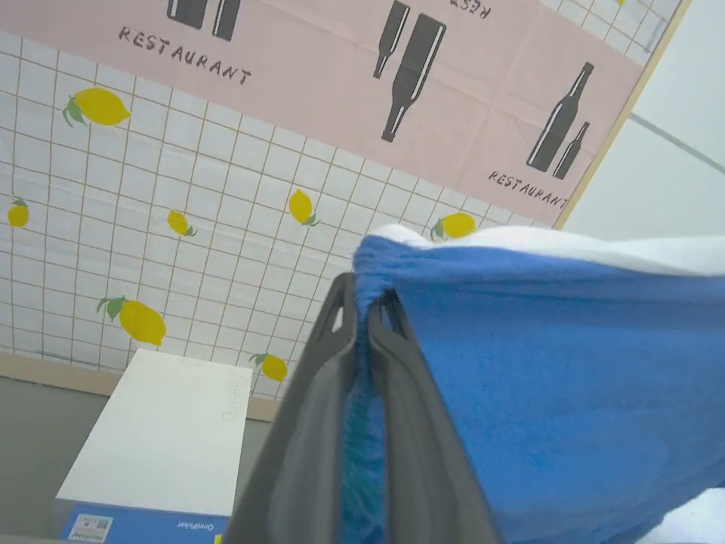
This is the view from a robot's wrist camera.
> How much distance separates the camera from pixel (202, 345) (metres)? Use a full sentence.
The distance between the camera and pixel (202, 345) comes out to 0.689m.
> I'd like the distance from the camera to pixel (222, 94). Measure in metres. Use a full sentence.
The camera depth at pixel (222, 94) is 0.500m.
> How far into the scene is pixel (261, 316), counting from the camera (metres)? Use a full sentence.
From the lens, pixel (261, 316) is about 0.681m away.
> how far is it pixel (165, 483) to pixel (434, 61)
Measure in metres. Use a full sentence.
Pixel (165, 483) and pixel (434, 61) sit about 0.712m from each other.
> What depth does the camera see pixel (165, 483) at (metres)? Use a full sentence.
Pixel (165, 483) has a depth from the camera of 0.495m.
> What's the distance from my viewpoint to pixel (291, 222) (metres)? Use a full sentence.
From where the picture was taken, pixel (291, 222) is about 0.607m away.
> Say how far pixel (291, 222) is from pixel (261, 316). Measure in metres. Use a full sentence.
Between pixel (291, 222) and pixel (261, 316), the distance is 0.194m.
